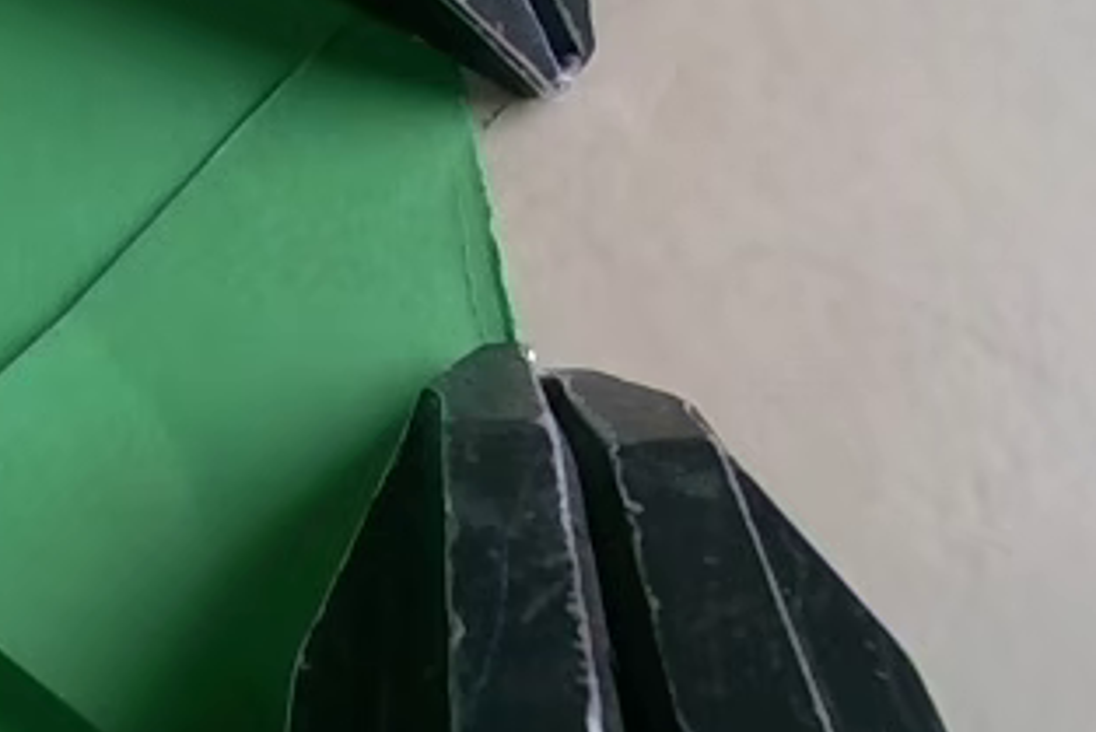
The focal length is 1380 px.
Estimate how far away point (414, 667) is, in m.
0.063
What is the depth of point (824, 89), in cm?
12.0
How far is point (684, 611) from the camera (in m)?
0.066
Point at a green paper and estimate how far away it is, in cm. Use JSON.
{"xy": [138, 509], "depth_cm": 9.3}
